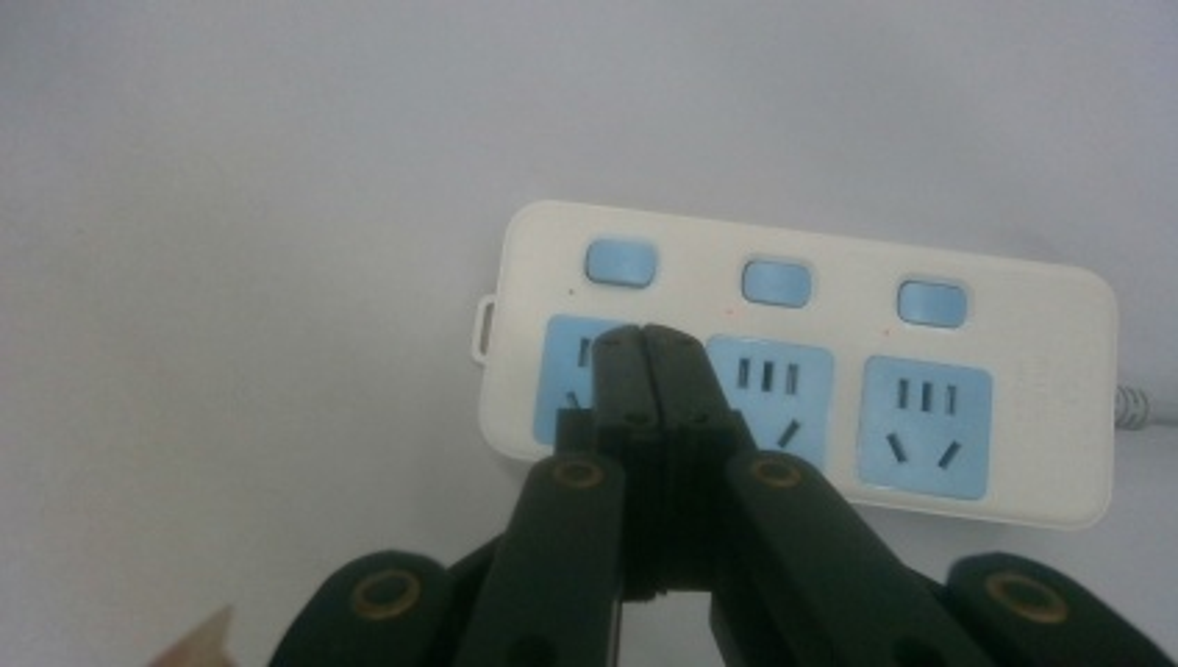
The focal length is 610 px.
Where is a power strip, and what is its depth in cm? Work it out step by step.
Location: (973, 404)
Edge pixels: (478, 320), (1112, 404)
Apparent size = √((1112 − 478)² + (404 − 320)²) = 640 px
Physical size ≈ 17.7 cm
Depth = focal length × physical size ÷ apparent size = 610 × 17.7 ÷ 640 = 16.9 cm
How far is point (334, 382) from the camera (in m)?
0.19
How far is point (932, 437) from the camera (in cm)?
15.6
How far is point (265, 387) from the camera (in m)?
0.19
